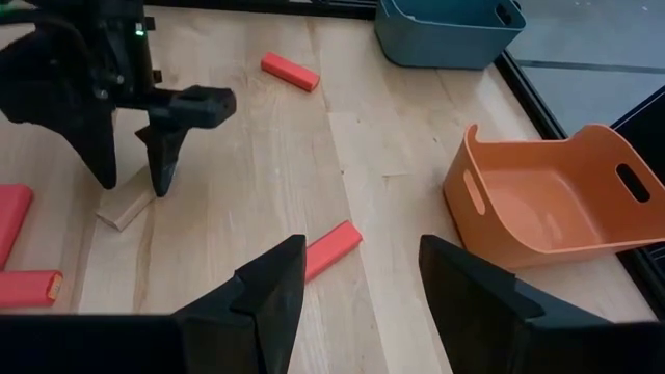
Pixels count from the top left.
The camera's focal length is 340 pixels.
1. If the red block @ (275, 63) were slid to the small wooden block @ (132, 196), which way would it move in the image, down or up?
Down
2. From the orange bin @ (557, 201), in which camera directions and by how much does the small wooden block @ (132, 196) lie? Left/right, up/down, forward/back please. In centimetres, please.
Left 45.7 cm; up 0.7 cm; back 9.5 cm
3. Which horizontal direction in the frame leads the red block @ (275, 63) to the orange bin @ (557, 201)?
Right
4. gripper goes 80 cm forward, fingertips past the red block @ (275, 63)? True or false?
True
